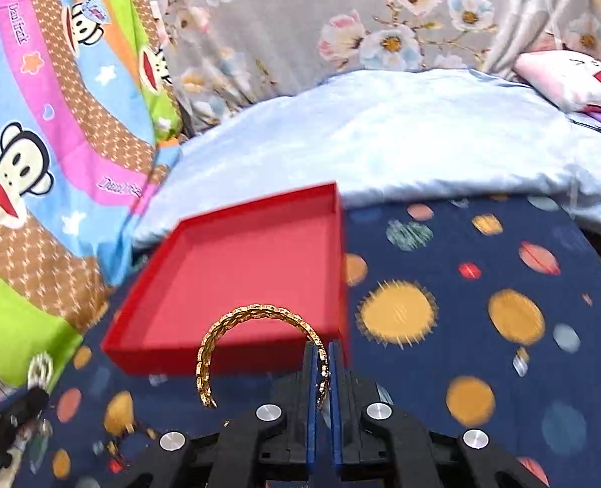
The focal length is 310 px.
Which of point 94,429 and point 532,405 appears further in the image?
point 94,429

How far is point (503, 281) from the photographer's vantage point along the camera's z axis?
9.71 inches

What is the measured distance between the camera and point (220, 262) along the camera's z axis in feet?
1.316

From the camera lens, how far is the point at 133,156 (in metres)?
0.657

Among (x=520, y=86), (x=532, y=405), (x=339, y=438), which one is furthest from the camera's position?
(x=520, y=86)

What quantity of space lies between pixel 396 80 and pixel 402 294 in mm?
910

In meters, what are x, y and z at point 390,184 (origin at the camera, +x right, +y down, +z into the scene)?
(0.116, -0.079, 0.387)

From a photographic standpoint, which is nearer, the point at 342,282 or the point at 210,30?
the point at 342,282

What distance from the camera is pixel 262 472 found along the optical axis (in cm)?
5.9

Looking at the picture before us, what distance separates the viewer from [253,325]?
274 millimetres

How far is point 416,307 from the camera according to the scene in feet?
0.835

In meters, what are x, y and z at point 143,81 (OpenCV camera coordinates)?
(-0.520, -0.544, 0.820)

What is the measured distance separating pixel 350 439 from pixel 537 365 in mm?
200

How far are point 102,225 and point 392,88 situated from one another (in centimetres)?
89.1

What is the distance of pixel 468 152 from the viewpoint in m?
0.422

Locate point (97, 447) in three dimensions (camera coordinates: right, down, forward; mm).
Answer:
(-209, 191, 206)

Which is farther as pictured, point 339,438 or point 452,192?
point 452,192

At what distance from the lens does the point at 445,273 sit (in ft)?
0.907

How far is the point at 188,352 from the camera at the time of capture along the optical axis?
0.229 meters

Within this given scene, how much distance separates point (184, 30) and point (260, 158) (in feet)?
2.608

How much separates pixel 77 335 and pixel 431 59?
1.253 meters

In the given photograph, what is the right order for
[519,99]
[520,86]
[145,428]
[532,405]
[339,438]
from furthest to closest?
[520,86], [519,99], [145,428], [532,405], [339,438]

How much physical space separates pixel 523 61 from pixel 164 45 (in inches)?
48.12
